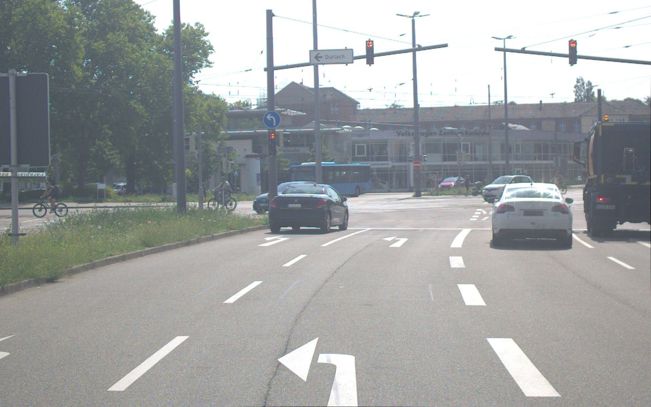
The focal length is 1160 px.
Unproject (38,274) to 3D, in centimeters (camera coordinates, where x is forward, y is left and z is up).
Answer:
(1619, 397, -104)

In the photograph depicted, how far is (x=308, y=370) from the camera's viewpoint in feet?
30.9

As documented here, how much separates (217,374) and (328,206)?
23211 mm

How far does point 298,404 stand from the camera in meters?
8.04

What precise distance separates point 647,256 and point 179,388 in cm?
1666

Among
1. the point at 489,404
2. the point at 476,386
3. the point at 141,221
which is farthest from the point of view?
the point at 141,221

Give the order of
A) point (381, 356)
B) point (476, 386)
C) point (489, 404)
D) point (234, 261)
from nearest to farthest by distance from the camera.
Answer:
point (489, 404) → point (476, 386) → point (381, 356) → point (234, 261)

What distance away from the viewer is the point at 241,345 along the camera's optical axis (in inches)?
428

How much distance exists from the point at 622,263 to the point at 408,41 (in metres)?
19.5

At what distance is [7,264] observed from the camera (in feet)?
48.6

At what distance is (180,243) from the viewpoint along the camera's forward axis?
24.5 meters

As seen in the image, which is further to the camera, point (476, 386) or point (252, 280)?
point (252, 280)

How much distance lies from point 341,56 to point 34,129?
2061 centimetres

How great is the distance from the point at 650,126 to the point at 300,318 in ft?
65.5

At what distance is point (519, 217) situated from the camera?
2593 centimetres

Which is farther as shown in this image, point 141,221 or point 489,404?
point 141,221

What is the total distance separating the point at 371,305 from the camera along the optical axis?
14231 mm

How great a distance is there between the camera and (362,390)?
8525mm

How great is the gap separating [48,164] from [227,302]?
6.98 meters

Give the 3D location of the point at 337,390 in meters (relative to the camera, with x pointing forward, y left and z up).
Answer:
(8.61, -0.11, -1.40)

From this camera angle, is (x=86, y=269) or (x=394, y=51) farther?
(x=394, y=51)

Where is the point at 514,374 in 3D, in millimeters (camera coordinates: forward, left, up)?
(9306, -1534, -1395)

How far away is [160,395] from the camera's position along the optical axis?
27.5ft
